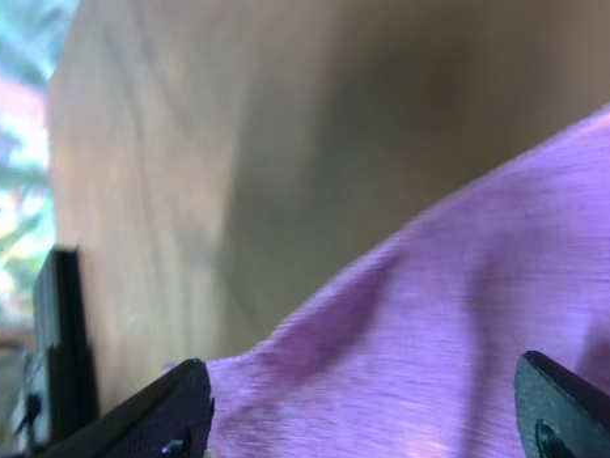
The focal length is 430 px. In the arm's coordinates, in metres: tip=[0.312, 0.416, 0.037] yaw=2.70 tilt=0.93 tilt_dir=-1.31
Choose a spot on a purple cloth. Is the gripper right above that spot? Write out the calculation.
Purple cloth: at (594, 259)
Where the gripper would land: (450, 375)
Error right in the picture ≈ 0.043 m
Error up in the picture ≈ 0.030 m
Picture right, in the arm's axes = (cos(yaw), sin(yaw)) = (cos(2.70), sin(2.70)) = (-0.904, 0.427)
Picture up, in the arm's axes = (-sin(yaw), cos(yaw)) = (-0.427, -0.904)
Move = error right × picture right + error up × picture up = 0.043 × (-0.904, 0.427) + 0.030 × (-0.427, -0.904) = (-0.052, -0.009) m
New position = tip + move = (0.312, 0.416) + (-0.052, -0.009) = (0.260, 0.407) m
Length of the move = √((-0.052)² + (-0.009)²) = 0.053 m
Lined up (within 0.02 m)? 0.053 ≥ 0.02, so no
